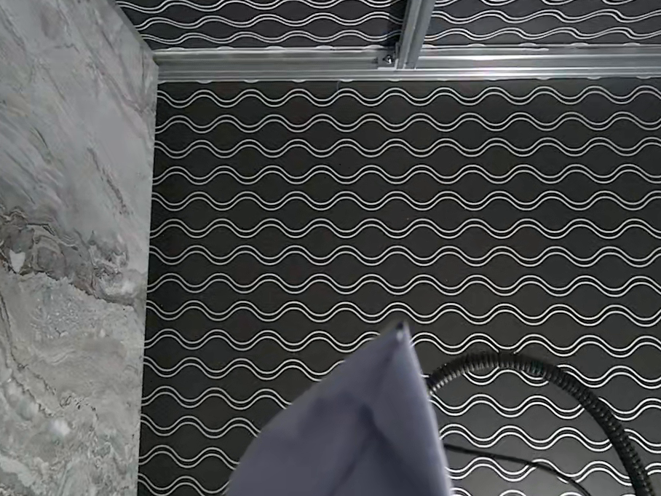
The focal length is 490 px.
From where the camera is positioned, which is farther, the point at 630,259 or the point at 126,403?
the point at 630,259

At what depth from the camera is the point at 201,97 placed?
82.2cm

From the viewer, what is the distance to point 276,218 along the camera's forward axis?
2.570ft

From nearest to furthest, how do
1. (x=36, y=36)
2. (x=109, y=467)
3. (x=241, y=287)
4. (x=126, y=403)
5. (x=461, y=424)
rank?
(x=36, y=36)
(x=109, y=467)
(x=126, y=403)
(x=461, y=424)
(x=241, y=287)

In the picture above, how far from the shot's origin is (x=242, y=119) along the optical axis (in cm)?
81.3

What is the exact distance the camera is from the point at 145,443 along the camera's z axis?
737 mm

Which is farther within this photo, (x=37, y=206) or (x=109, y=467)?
(x=109, y=467)

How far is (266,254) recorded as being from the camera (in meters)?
0.774

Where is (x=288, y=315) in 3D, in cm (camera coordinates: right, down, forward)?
(-6.6, 9.7, 75.8)

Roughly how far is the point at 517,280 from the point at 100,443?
0.613m

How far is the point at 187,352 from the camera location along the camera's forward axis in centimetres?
75.5

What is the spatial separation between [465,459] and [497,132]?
1.558 ft

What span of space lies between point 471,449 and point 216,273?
0.456 metres

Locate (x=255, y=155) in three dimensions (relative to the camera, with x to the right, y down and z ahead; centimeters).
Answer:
(-12.5, -14.3, 80.2)

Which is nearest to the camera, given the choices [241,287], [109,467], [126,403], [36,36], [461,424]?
[36,36]

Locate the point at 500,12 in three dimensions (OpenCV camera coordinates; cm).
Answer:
(23.8, -31.0, 69.2)

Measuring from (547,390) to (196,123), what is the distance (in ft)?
2.214

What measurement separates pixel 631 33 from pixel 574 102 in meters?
0.115

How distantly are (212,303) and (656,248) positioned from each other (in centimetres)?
68.5

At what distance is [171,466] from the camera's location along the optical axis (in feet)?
2.396

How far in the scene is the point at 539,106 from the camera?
799 millimetres

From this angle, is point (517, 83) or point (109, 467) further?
point (517, 83)

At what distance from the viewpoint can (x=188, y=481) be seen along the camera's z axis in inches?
28.62
